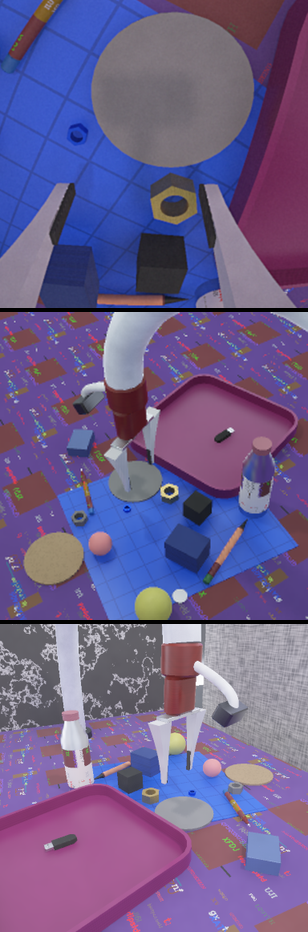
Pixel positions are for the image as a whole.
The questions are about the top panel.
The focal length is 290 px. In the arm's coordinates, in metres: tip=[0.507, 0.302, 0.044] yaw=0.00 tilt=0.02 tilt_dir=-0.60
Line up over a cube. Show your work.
Cube: at (160, 264)
Where the gripper would land: (139, 142)
Error right in the image ≈ 0.015 m
Error up in the image ≈ -0.092 m
Image right, in the arm's axes = (cos(yaw), sin(yaw)) = (cos(0.00), sin(0.00)) = (1.000, 0.000)
Image up, in the arm's axes = (-sin(yaw), cos(yaw)) = (0.000, 1.000)
Move = error right × image right + error up × image up = 0.015 × (1.000, 0.000) + (-0.092) × (0.000, 1.000) = (0.015, -0.092) m
Goal = tip + move = (0.507, 0.302) + (0.015, -0.092) = (0.522, 0.210) m
Distance to move = √(0.015² + (-0.092)²) = 0.093 m
Lined up before the move (within 0.02 m)? 0.093 ≥ 0.02, so no
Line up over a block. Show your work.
Block: at (71, 283)
Where the gripper would land: (139, 142)
Error right in the image ≈ -0.057 m
Error up in the image ≈ -0.109 m
Image right, in the arm's axes = (cos(yaw), sin(yaw)) = (cos(0.00), sin(0.00)) = (1.000, 0.000)
Image up, in the arm's axes = (-sin(yaw), cos(yaw)) = (0.000, 1.000)
Move = error right × image right + error up × image up = -0.057 × (1.000, 0.000) + (-0.109) × (0.000, 1.000) = (-0.057, -0.109) m
Goal = tip + move = (0.507, 0.302) + (-0.057, -0.109) = (0.450, 0.193) m
Distance to move = √((-0.057)² + (-0.109)²) = 0.123 m
Lined up before the move (within 0.02 m)? 0.123 ≥ 0.02, so no
